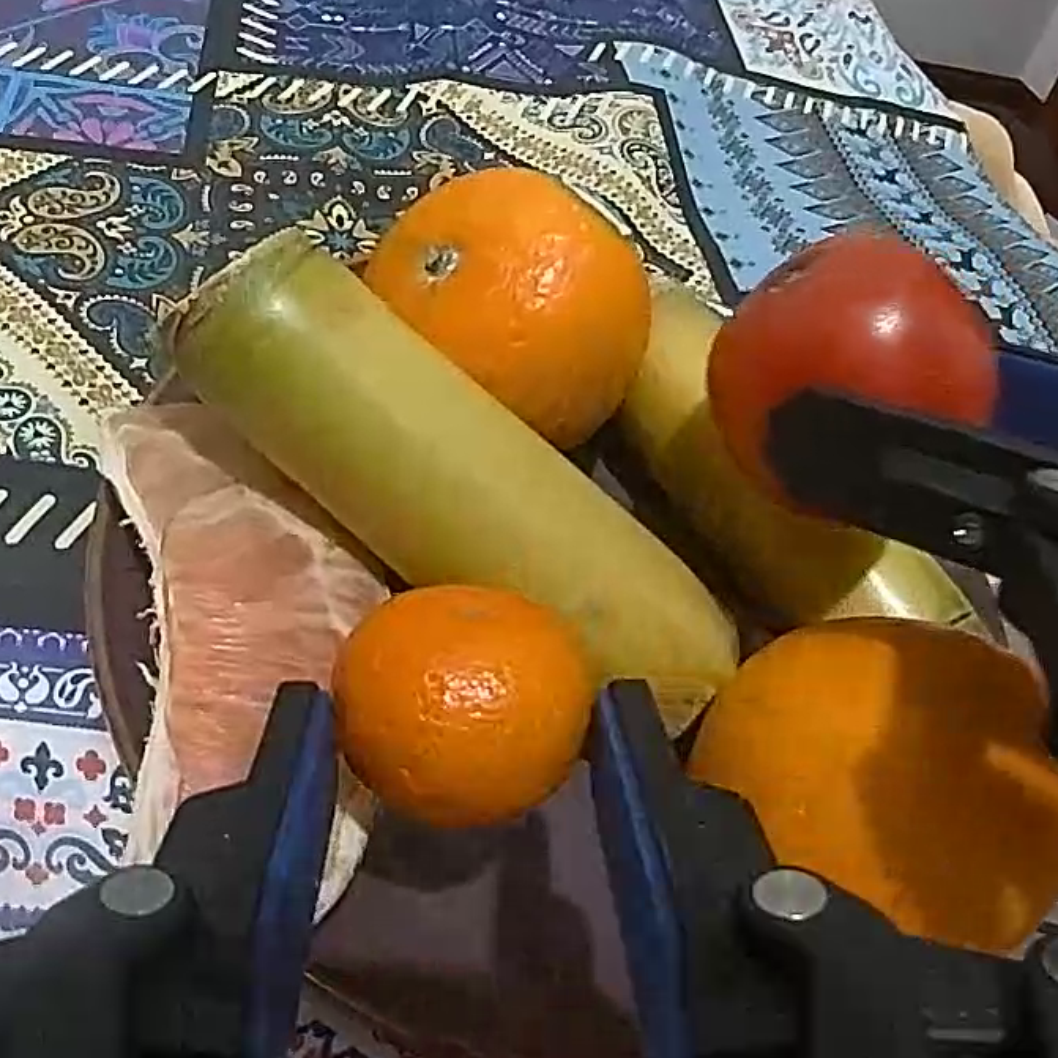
Which half of the photo would you search to find the red tomato near [856, 336], right or left?

right

Want the peeled pinkish fruit near [242, 596] farther from the image centre? Push it from which side, left or right?

right

If paint floods the photo upward from the bottom, does the small mandarin near [459, 699] stay clear of it longer than the red tomato near [856, 336]?

no

To bring the small mandarin near [459, 699] toward the peeled pinkish fruit near [242, 596], should the gripper drag it leftward in the image?

yes

Seen through the front of a slide of this image, which side holds the red tomato near [856, 336], right or left?

right

